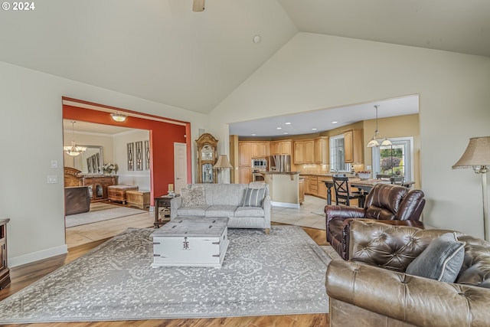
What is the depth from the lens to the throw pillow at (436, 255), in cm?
115.8
